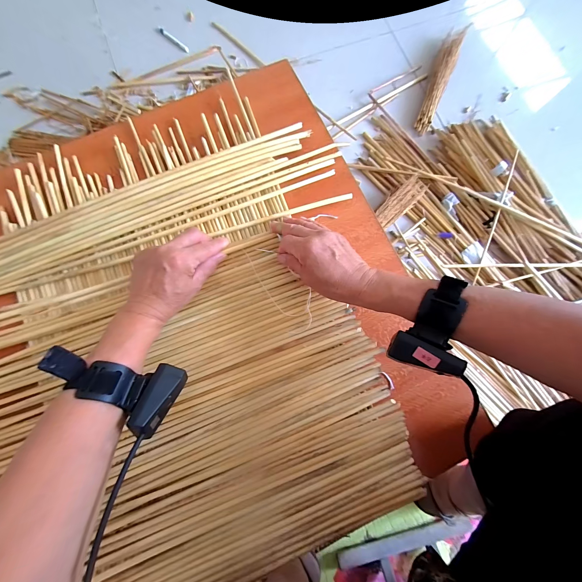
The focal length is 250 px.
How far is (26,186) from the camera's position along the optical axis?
408mm

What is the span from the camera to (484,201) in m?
0.66

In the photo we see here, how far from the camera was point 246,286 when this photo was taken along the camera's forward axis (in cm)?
37.4

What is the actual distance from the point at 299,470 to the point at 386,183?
663 millimetres

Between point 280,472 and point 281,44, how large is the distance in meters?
1.06

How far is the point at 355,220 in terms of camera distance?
41.2 centimetres

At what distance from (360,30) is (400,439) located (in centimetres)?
108.5

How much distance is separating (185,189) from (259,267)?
174 millimetres

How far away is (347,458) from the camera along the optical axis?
33.5 centimetres

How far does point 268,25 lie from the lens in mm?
769

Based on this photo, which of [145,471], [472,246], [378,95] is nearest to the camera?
[145,471]

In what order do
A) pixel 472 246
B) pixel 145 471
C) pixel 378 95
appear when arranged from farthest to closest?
pixel 378 95
pixel 472 246
pixel 145 471

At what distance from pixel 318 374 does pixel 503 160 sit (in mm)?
748

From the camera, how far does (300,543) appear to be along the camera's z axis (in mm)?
316

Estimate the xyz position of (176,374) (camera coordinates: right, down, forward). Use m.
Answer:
(-0.132, 0.096, 0.293)

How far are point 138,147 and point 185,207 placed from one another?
0.455 ft

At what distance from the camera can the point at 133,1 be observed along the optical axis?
2.549ft

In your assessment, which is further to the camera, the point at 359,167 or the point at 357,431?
the point at 359,167

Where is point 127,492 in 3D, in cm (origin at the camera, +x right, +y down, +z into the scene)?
(-20.4, 25.0, 31.6)

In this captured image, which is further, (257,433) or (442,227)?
(442,227)

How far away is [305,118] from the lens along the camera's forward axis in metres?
0.43

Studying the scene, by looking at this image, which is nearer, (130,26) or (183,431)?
(183,431)

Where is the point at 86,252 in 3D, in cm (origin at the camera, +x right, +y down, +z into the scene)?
(-31.2, -6.0, 39.0)
